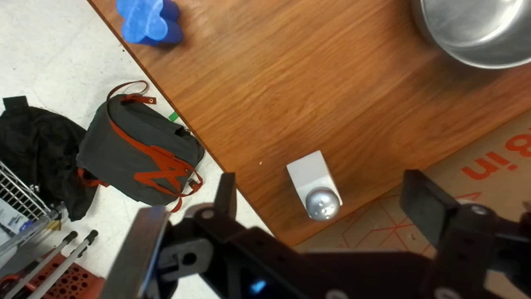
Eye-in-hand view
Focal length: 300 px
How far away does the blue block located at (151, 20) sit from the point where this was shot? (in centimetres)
About 22.6 cm.
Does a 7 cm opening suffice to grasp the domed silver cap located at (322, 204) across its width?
Yes.
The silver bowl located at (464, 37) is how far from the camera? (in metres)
Approximately 0.260 m.
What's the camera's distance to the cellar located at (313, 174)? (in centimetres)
26.9 cm, roughly.
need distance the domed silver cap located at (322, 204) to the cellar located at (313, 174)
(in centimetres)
Somewhere around 3.6 cm.
